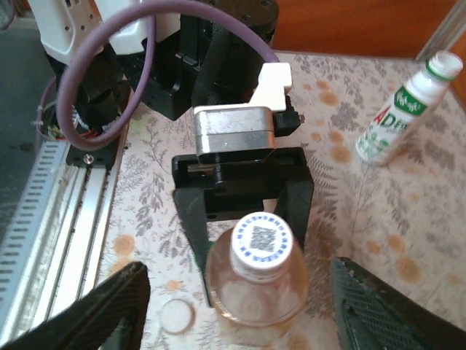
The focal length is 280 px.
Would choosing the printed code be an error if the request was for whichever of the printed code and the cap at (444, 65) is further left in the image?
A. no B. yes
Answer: A. no
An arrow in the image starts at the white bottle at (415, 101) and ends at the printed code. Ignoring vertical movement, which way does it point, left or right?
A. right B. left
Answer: B. left
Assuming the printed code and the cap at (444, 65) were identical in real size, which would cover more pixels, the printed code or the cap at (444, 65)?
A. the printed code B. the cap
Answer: A. the printed code
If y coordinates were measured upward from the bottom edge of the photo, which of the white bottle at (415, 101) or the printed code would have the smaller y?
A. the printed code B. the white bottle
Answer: A. the printed code
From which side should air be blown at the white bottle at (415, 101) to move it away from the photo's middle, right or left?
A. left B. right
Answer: A. left
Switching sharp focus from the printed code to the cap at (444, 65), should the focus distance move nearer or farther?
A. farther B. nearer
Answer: A. farther
